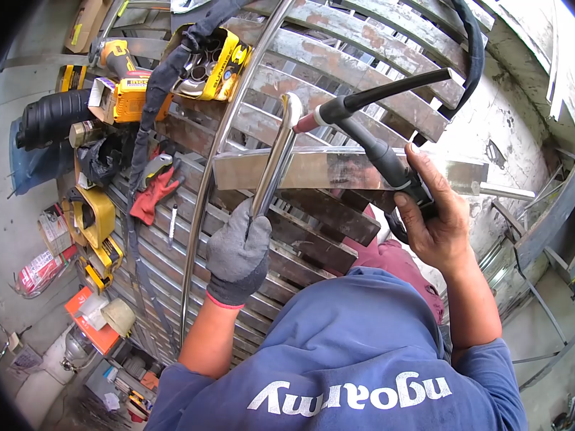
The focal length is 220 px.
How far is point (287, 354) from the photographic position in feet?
0.873

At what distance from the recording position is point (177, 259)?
0.522 m

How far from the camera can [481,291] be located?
0.698 feet

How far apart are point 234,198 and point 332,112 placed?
0.887 feet

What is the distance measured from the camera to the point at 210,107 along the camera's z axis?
354mm

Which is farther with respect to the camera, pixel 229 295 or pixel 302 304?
pixel 302 304

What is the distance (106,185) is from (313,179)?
0.573m

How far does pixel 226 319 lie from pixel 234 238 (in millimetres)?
137

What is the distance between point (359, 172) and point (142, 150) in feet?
1.273

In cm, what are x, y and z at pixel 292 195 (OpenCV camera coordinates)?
(0.9, -3.5, 38.7)

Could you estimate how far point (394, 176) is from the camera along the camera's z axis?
8.48 inches

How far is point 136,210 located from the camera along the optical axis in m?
0.457

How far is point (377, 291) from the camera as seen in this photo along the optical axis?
1.106 ft

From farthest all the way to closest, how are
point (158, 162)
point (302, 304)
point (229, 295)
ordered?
point (158, 162) > point (302, 304) > point (229, 295)

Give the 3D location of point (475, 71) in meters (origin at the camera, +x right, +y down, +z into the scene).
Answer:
(0.310, -0.249, 0.207)

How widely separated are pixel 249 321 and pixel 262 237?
1.261ft

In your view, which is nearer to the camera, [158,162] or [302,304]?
[302,304]

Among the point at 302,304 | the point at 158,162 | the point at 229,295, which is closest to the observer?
the point at 229,295

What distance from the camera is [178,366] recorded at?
0.931ft

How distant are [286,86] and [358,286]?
0.360 meters

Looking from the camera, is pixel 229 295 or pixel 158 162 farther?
pixel 158 162

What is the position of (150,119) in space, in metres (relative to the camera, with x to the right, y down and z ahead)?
(-0.236, -0.163, 0.300)

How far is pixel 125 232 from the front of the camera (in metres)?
0.550
